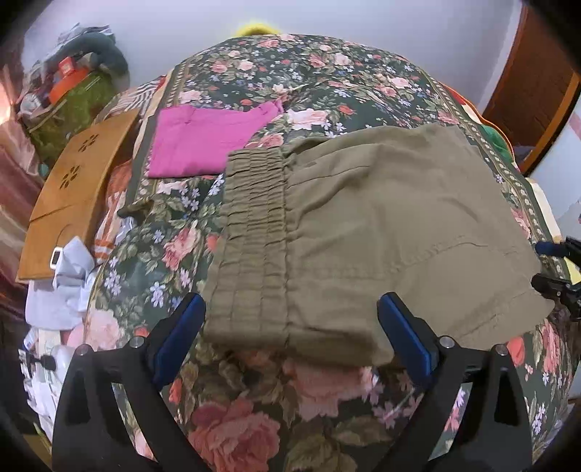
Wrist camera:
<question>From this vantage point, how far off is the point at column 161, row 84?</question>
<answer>0.453m</answer>
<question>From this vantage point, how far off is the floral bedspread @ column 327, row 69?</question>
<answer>0.461m</answer>
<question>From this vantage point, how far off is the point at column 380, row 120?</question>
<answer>0.260m</answer>
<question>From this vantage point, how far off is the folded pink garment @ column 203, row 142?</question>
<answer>0.325m</answer>
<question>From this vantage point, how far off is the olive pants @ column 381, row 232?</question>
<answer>0.144m</answer>
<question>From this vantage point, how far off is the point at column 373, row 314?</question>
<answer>0.108m</answer>
